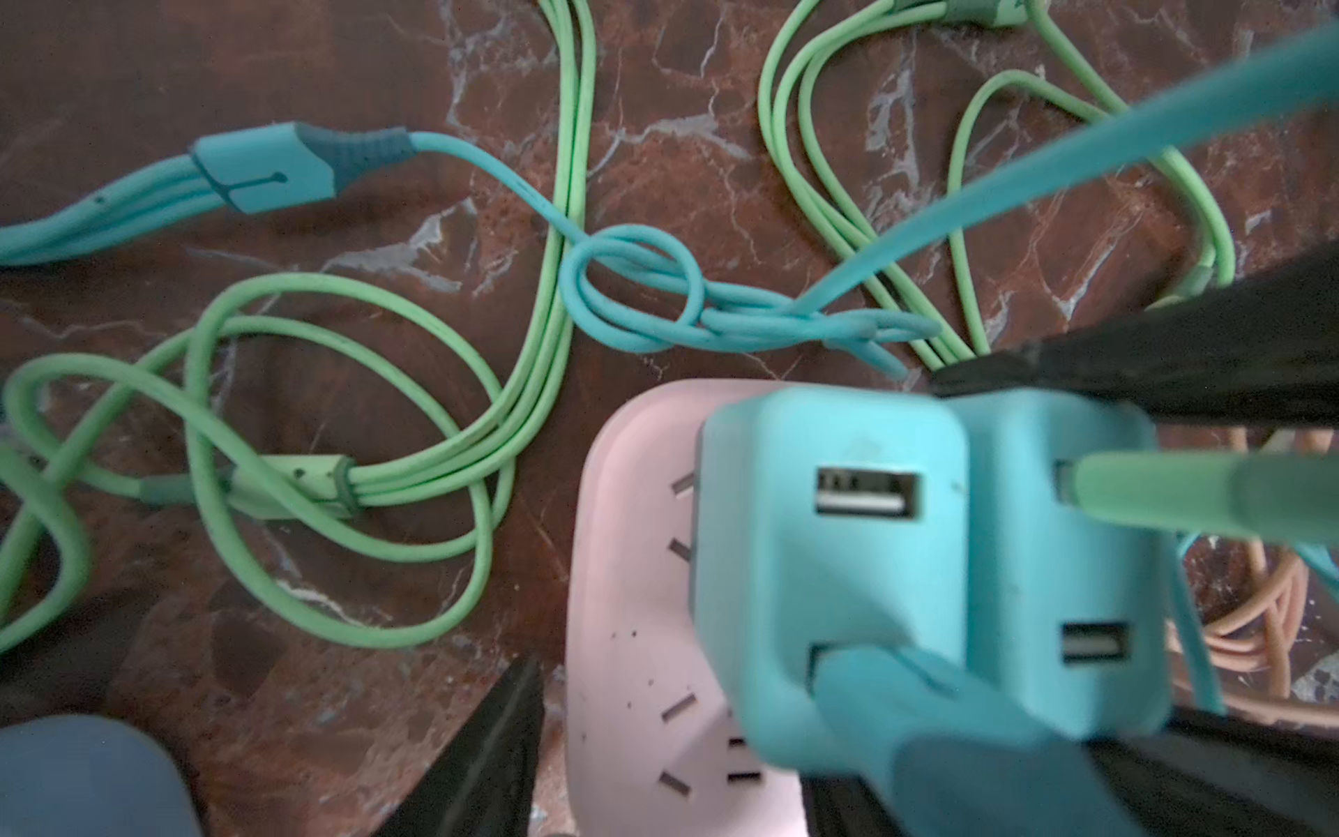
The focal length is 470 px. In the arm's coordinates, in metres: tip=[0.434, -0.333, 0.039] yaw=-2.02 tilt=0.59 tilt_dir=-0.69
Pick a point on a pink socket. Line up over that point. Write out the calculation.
Pink socket: pixel (637, 653)
Where the gripper would land: (663, 688)
Error right in the picture ≈ -0.006 m
Error up in the picture ≈ 0.007 m
Picture right, in the arm's axes = (cos(yaw), sin(yaw)) = (cos(-2.02), sin(-2.02)) = (-0.434, -0.901)
Picture up, in the arm's axes = (-sin(yaw), cos(yaw)) = (0.901, -0.434)
Move = error right * picture right + error up * picture up = -0.006 * (-0.434, -0.901) + 0.007 * (0.901, -0.434) = (0.009, 0.002) m
New position = tip + move = (0.434, -0.333) + (0.009, 0.002) = (0.443, -0.331) m
Distance to move = sqrt(0.009^2 + 0.002^2) = 0.009 m
Lined up to begin with (within 0.02 m)? 0.009 < 0.02, so yes
